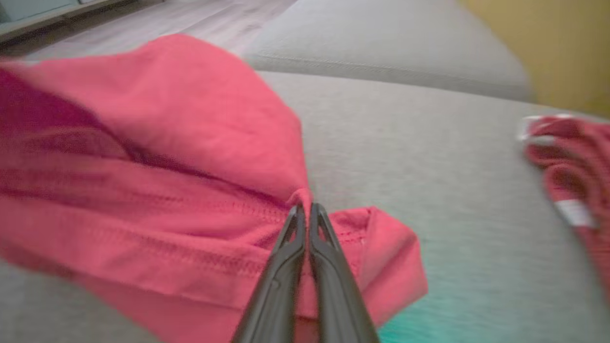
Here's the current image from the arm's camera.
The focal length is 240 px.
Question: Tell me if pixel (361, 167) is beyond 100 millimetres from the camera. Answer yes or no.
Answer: Yes.

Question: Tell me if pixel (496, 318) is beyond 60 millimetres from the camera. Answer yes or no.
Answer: Yes.

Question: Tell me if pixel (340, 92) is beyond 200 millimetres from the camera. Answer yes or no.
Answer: Yes.

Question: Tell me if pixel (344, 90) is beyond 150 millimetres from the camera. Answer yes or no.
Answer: Yes.

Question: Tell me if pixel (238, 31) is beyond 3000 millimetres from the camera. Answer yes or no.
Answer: No.

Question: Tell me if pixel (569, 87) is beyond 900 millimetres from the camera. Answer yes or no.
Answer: No.

